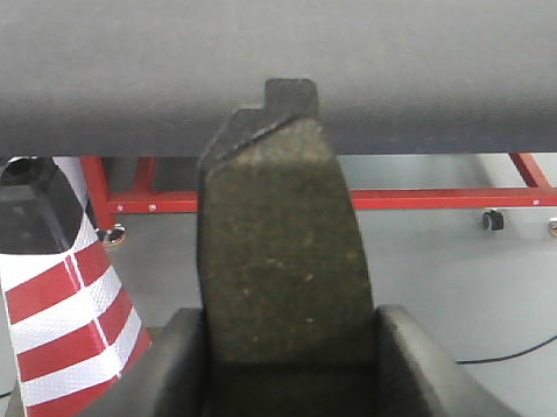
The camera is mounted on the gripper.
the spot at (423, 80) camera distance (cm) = 65
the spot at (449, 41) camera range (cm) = 71
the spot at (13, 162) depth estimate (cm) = 81
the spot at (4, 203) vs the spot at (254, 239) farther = spot at (4, 203)
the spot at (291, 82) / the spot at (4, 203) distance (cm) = 77
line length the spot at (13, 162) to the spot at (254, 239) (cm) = 79
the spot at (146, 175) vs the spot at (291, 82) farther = spot at (146, 175)
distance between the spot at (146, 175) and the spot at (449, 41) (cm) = 120
